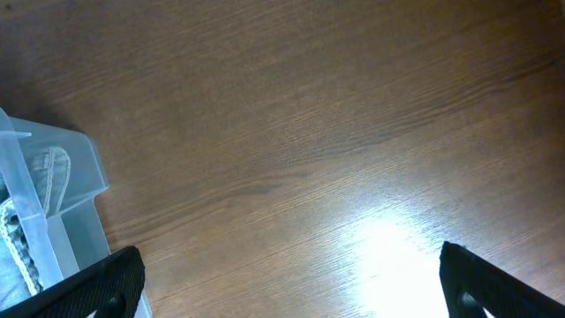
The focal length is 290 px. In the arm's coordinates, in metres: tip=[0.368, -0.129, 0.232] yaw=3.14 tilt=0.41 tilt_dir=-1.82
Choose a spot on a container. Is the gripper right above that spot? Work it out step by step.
Container: pixel (65, 238)
Spot straight below the gripper: (259, 181)
Gap right in the picture ≈ -0.146 m
Gap up in the picture ≈ -0.029 m
Picture right, in the arm's axes = (cos(yaw), sin(yaw)) = (cos(3.14), sin(3.14)) = (-1.000, 0.002)
Picture up, in the arm's axes = (-sin(yaw), cos(yaw)) = (-0.002, -1.000)
Move = gap right · picture right + gap up · picture up = -0.146 · (-1.000, 0.002) + (-0.029) · (-0.002, -1.000) = (0.146, 0.029) m
Goal = tip + move = (0.368, -0.129) + (0.146, 0.029) = (0.514, -0.100) m
Distance to move = √(0.146² + 0.029²) = 0.149 m
Lined up (within 0.02 m)? 0.149 ≥ 0.02, so no
